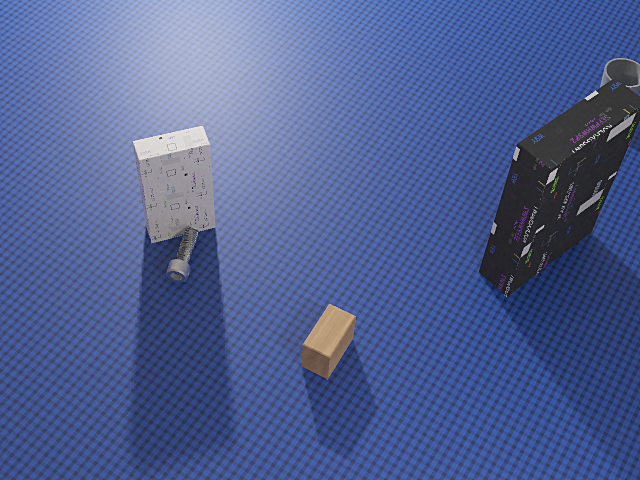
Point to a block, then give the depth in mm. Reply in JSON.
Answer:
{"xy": [328, 341], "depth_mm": 1270}

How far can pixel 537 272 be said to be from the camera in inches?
55.84

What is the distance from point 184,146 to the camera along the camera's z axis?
1.299 m

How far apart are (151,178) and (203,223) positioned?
0.139 metres

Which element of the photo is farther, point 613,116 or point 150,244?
point 150,244

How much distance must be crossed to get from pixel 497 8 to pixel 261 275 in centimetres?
72.3

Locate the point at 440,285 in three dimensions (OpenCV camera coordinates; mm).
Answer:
(172, 65, 1403)

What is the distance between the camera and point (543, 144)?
1201mm

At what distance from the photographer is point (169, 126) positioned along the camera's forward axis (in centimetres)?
156.5

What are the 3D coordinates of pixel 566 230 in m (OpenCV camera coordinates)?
(0.346, -0.013, 1.380)

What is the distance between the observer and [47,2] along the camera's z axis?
1731mm

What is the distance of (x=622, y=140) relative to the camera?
1287 millimetres

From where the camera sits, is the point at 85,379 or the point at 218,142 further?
the point at 218,142

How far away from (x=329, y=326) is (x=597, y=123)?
425 millimetres

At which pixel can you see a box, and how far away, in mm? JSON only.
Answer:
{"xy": [175, 182], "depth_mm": 1339}

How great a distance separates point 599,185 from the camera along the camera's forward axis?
4.420 feet

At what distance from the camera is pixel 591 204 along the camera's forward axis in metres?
1.380

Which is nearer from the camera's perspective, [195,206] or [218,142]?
[195,206]

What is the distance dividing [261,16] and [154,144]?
52.4 cm
